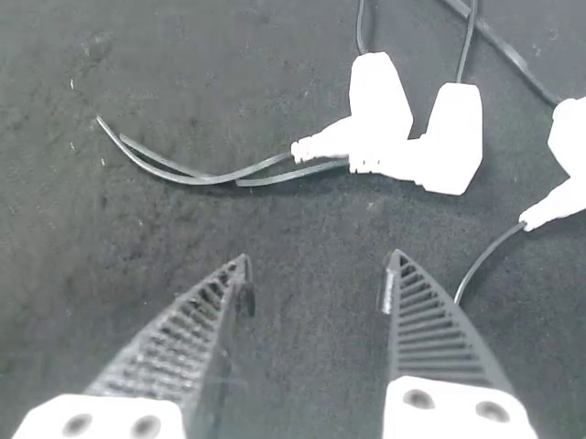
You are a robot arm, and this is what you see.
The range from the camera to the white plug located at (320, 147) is 8 inches.
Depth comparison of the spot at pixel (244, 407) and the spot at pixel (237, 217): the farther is the spot at pixel (237, 217).
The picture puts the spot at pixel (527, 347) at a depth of 7 inches.
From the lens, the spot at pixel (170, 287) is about 8 inches away.
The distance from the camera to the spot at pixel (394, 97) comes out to 8 inches.
